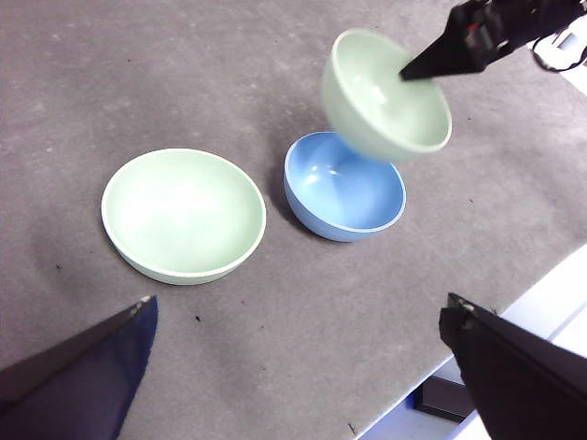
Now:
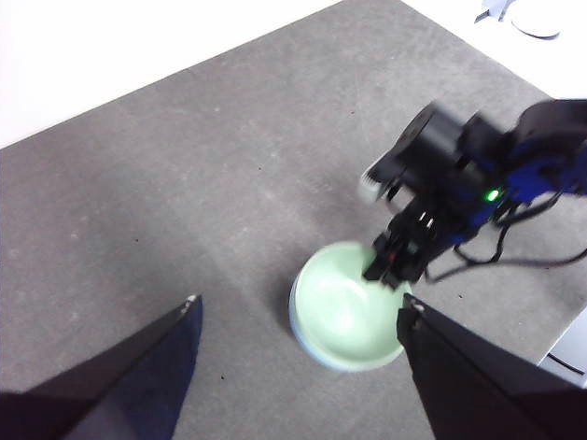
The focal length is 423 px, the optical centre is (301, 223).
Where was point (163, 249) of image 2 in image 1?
[159, 78]
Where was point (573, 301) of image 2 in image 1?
[578, 233]
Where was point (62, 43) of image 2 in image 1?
out of view
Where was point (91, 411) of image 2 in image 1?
on the gripper
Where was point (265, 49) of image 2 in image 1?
out of view
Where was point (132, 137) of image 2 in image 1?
out of view
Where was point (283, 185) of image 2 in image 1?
[299, 62]
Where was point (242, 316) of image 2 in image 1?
[240, 158]
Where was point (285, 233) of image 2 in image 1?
[296, 101]
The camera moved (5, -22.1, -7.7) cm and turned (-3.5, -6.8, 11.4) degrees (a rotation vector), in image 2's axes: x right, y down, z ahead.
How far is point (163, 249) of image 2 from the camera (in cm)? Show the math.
Match in image 1: (159, 78)
Lens distortion: small
With the camera's turn undone = (159, 78) rotated by (3.5, 6.8, -11.4) degrees = (183, 80)
Disparity in y = 80 - 249 = -169 px
Pixels from centre = 80 - 223 = -143 px
Depth = (focal length · move down - pixels from centre · move ahead) / disparity = (423 · (-22.1) - (-143) · (-7.7)) / (-169) = (-9348.3 - 1101.1) / (-169) = -10449.4 / (-169) = 61.8 cm
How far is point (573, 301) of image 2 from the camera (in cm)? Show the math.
Match in image 1: (578, 233)
Lens distortion: small
With the camera's turn undone = (578, 233) rotated by (3.5, 6.8, -11.4) degrees = (651, 141)
Disparity in y = 141 - 301 = -160 px
Pixels from centre = 141 - 223 = -82 px
Depth = (focal length · move down - pixels from centre · move ahead) / disparity = (423 · (-22.1) - (-82) · (-7.7)) / (-160) = (-9348.3 - 631.4) / (-160) = -9979.7 / (-160) = 62.4 cm
